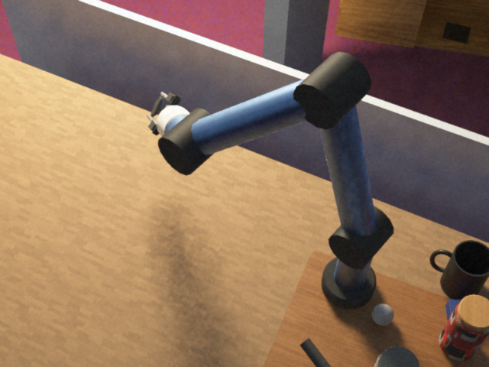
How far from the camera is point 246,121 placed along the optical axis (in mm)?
1196

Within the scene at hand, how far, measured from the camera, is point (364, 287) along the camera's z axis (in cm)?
147.0

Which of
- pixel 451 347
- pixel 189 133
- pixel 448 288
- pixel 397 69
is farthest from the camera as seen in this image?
pixel 397 69

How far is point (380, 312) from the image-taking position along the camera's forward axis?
1432 mm

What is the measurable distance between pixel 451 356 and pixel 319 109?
60.8 cm

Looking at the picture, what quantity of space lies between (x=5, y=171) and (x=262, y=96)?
2.485ft

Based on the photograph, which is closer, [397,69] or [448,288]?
[448,288]

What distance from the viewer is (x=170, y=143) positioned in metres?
1.261

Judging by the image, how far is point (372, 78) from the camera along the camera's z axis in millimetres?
2803

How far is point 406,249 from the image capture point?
5.129ft

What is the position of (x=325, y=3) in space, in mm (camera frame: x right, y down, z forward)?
(280, -624, 2529)

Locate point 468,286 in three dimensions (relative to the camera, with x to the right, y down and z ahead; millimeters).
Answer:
(442, 203, 1438)

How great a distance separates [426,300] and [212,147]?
1.889 feet

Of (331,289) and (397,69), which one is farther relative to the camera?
(397,69)

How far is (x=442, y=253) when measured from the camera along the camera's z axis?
1454 millimetres

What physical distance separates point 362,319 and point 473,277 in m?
0.231

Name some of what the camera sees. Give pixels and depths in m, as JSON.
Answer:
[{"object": "ball", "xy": [383, 314], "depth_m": 1.429}, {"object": "mug", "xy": [469, 261], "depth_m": 1.507}]

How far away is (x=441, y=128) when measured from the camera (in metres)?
1.590
